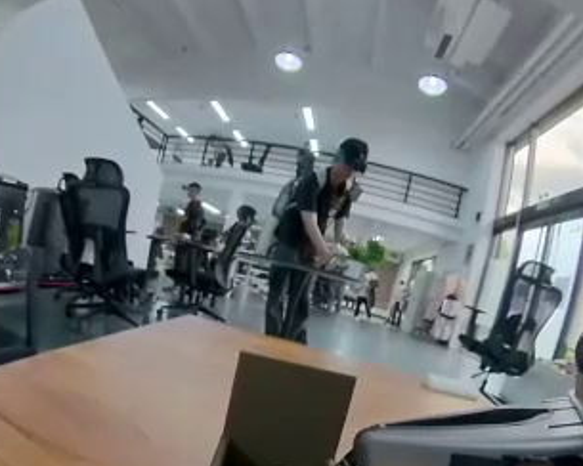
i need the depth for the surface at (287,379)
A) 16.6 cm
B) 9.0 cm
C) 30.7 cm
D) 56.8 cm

A

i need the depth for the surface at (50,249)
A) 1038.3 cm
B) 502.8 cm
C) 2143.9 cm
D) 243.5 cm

D

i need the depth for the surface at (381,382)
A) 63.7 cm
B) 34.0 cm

A

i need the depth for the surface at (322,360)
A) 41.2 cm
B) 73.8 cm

B

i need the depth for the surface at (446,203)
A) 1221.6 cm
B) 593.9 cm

B

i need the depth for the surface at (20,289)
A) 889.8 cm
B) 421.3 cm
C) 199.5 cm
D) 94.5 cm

C

